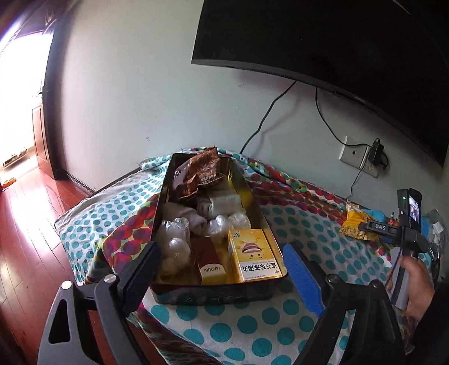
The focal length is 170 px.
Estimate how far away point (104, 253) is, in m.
0.203
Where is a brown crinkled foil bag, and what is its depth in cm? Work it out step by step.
Position in the image: (200, 171)
Endpoints: (171, 187), (219, 161)
Size in the image = sqrt((219 - 171)^2 + (187 - 161)^2) = 55 px
True size ≈ 9.2 cm
Depth = focal length * true size / size in the image = 170 * 9.2 / 55 = 28.4 cm
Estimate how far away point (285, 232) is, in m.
0.304
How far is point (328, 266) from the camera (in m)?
0.239
